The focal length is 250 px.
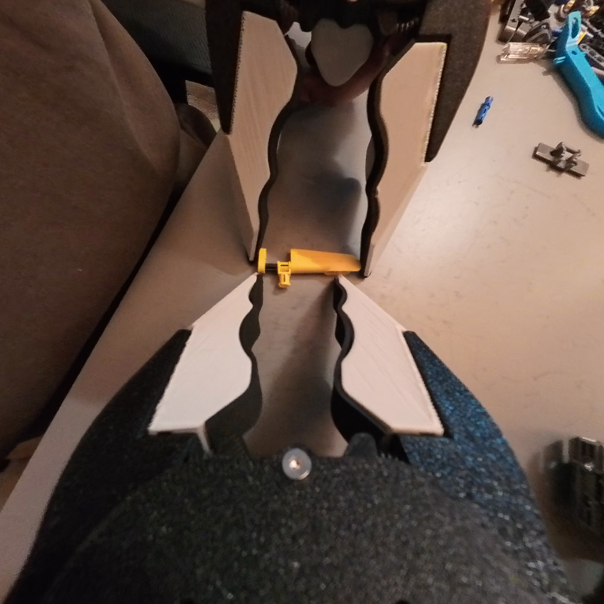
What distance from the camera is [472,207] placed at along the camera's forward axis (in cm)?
17.5

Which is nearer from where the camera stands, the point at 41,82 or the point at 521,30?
the point at 41,82

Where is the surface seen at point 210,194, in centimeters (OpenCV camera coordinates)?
(-6.0, -7.1, 16.7)

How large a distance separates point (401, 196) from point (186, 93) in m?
0.345

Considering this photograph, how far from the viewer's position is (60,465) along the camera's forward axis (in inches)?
5.03

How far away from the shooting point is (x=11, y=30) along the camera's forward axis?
0.310 ft

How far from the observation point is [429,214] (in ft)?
0.566

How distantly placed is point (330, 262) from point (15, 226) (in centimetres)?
14.4

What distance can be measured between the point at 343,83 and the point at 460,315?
14.6cm

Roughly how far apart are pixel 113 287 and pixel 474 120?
0.894 feet

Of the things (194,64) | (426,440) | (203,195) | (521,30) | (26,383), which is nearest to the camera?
(426,440)

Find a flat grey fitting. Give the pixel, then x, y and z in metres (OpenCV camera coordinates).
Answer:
[560,159], at (0.184, -0.102, 0.180)

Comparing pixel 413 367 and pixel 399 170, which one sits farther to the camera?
pixel 399 170

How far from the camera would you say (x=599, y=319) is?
0.161 metres

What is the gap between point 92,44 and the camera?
0.381ft

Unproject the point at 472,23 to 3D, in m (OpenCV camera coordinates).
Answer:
(0.063, -0.103, 0.093)

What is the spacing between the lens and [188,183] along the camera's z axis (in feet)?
0.567

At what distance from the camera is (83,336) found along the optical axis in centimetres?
13.3
